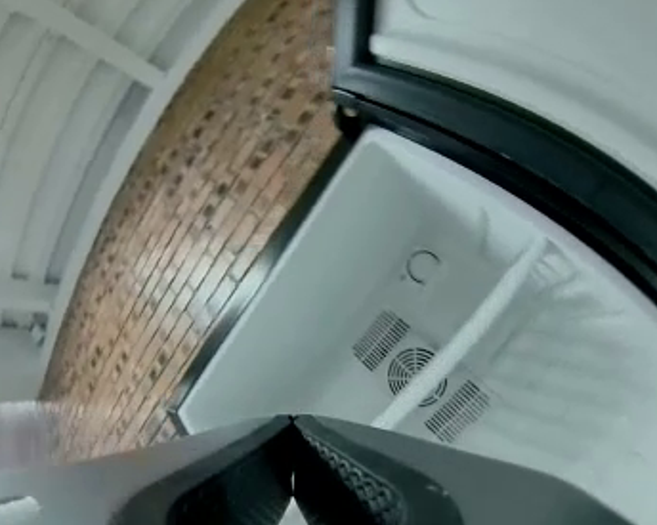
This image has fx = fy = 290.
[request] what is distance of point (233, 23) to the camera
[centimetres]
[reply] 105.0 centimetres
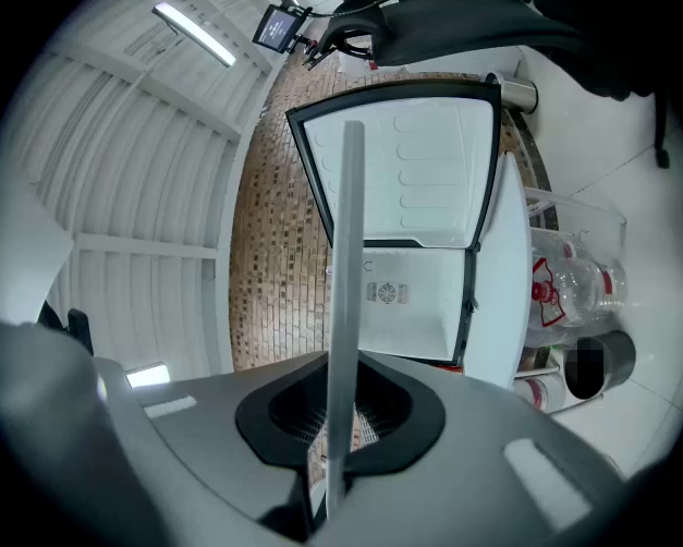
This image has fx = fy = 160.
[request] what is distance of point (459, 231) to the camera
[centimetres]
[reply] 36.4 centimetres
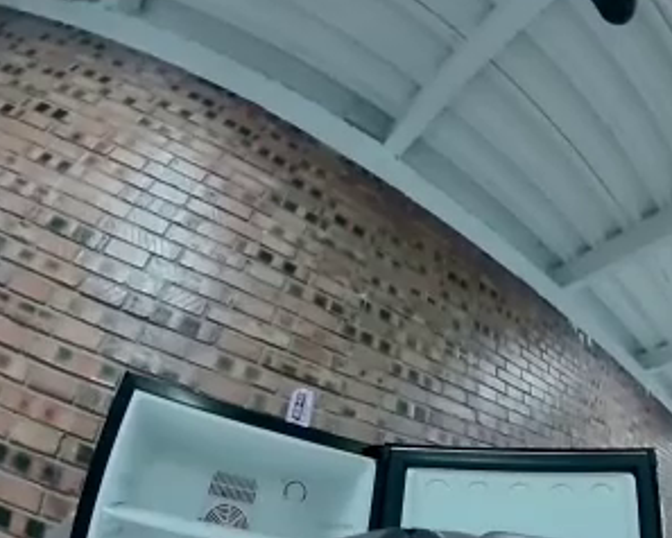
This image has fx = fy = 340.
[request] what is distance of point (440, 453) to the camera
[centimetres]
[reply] 41.9 centimetres
